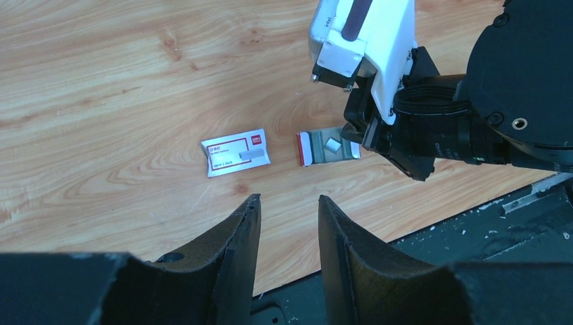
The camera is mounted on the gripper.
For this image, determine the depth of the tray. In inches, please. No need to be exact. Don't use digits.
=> Thirteen inches
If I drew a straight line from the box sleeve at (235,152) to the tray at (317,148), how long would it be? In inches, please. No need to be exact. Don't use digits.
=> Four inches
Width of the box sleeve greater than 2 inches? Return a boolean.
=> False
